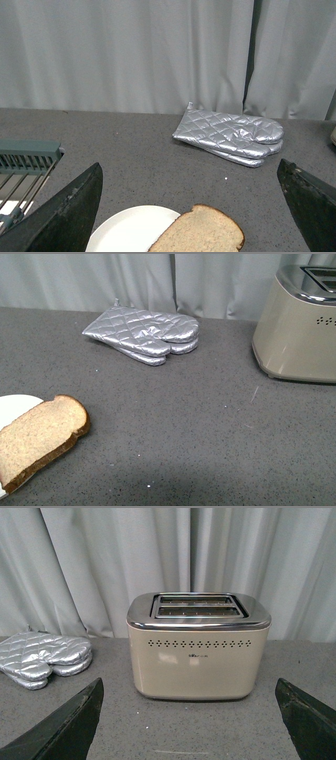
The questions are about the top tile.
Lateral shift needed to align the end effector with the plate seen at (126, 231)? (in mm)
left by 78 mm
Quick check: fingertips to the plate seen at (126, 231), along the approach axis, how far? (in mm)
approximately 131 mm
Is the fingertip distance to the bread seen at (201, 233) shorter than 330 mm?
yes
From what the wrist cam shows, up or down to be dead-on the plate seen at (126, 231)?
down
